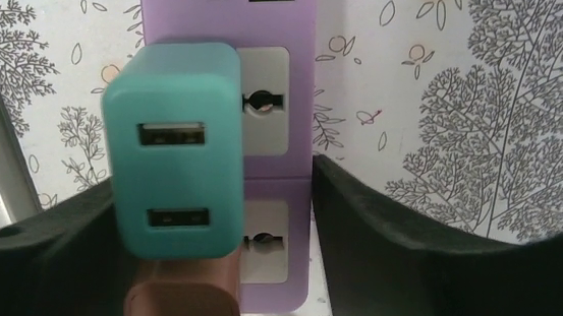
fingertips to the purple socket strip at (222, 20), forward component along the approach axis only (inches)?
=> 0.3 in.
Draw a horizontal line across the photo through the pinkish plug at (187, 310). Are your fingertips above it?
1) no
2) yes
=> 2) yes
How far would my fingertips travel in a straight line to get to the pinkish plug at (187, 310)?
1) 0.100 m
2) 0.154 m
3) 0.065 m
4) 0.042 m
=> 3) 0.065 m
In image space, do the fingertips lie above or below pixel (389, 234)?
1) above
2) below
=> 1) above
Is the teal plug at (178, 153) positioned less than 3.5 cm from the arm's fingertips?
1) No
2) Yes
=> 1) No
